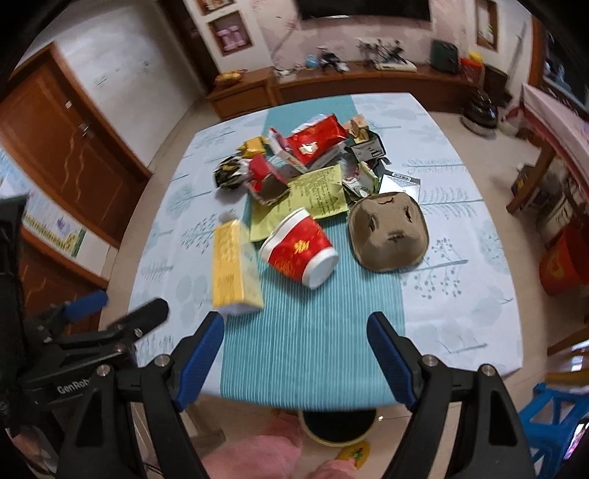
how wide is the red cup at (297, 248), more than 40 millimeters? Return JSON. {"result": true}
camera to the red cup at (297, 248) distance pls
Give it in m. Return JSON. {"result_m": 0.255}
